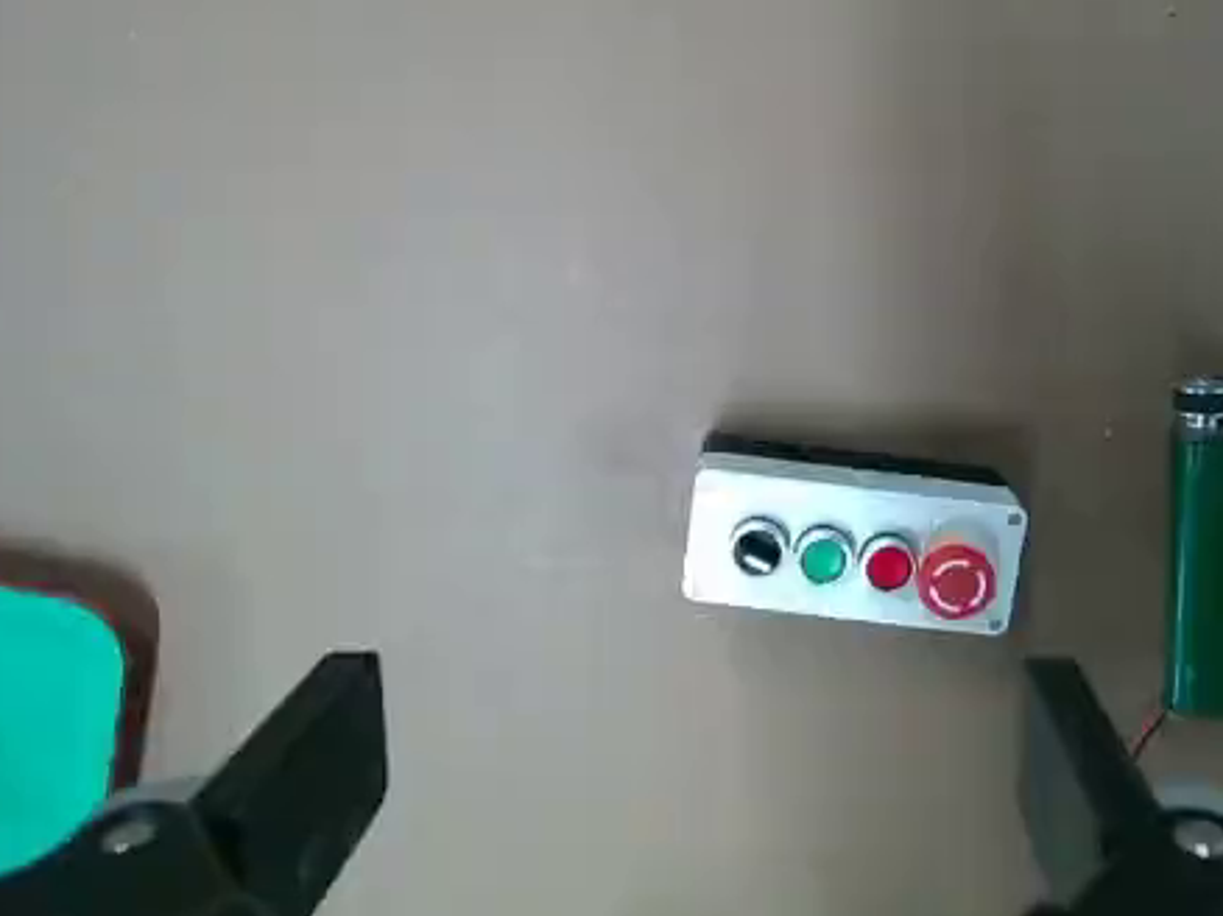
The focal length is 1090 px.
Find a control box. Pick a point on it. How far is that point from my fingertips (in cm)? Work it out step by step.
Where the fingertips would meet: at (709, 674), depth ≈ 15.6 cm
Control box: at (855, 551), depth ≈ 54.6 cm
Forward = object depth − fingertip depth = 54.6 − 15.6 = 39.0 cm
Right of the fingertips ≈ 5.3 cm
Down from the fingertips ≈ 6.5 cm
Straight-line distance = √(forward² + right² + down²) = √(39.0² + 5.3² + 6.5²) = 39.9 cm
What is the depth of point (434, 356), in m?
0.600
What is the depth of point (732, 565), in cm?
54.8
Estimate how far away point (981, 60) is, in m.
0.576
